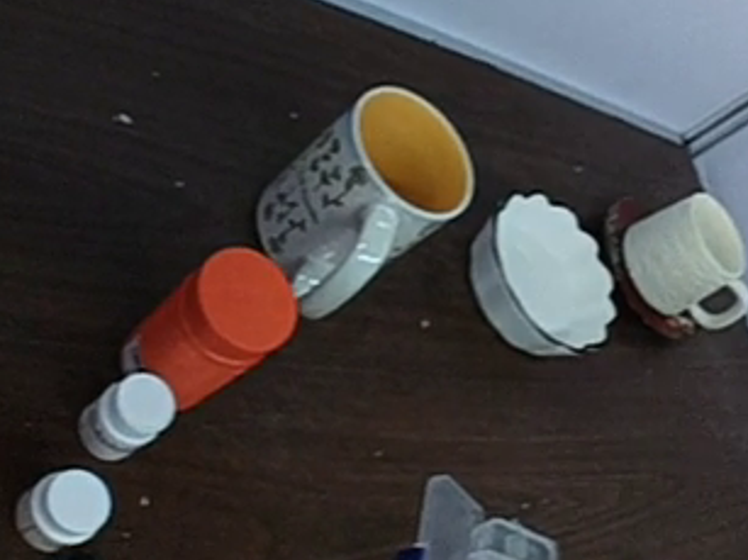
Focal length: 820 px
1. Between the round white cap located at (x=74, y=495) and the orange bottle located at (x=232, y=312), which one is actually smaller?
the round white cap
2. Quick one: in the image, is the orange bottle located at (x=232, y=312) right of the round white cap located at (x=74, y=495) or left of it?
right
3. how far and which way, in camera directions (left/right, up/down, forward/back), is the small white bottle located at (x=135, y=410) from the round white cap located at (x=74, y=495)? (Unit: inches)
right by 0.6 inches, up by 1.1 inches, forward by 1.6 inches
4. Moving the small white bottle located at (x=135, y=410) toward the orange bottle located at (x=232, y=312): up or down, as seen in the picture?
up
